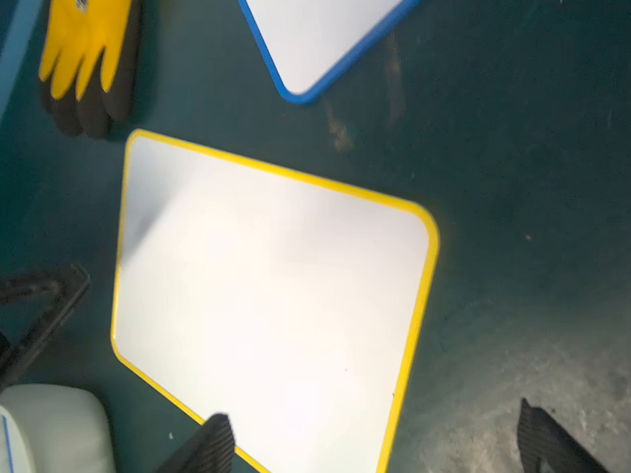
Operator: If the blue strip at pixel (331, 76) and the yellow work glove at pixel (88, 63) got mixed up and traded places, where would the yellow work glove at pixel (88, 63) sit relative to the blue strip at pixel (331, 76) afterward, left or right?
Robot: right
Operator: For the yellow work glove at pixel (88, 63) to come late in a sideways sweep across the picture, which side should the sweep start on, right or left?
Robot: right
